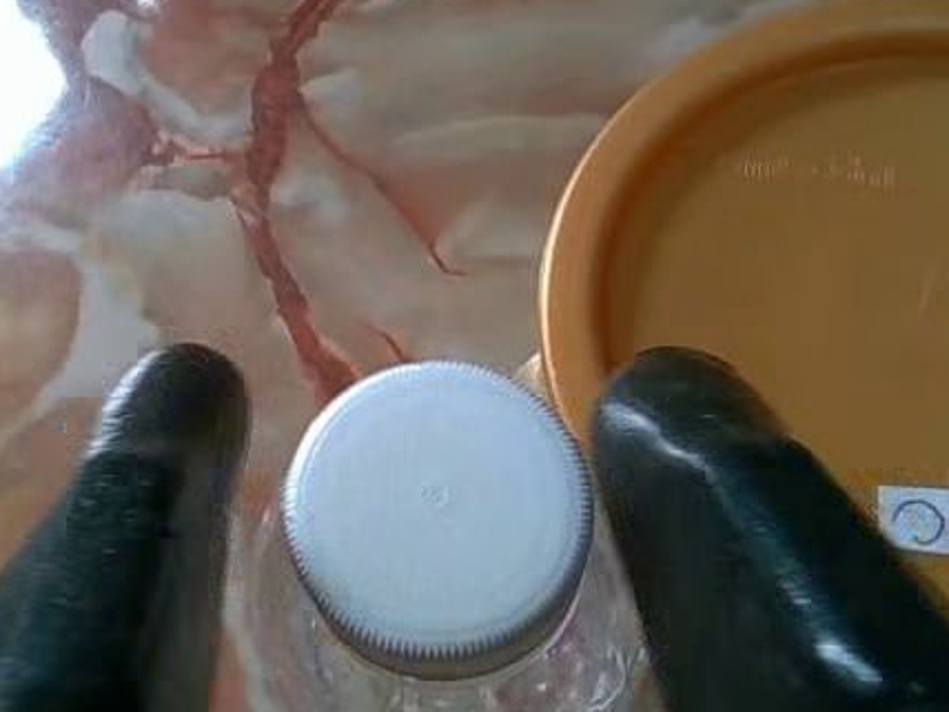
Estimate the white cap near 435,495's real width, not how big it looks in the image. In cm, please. 3.1 centimeters
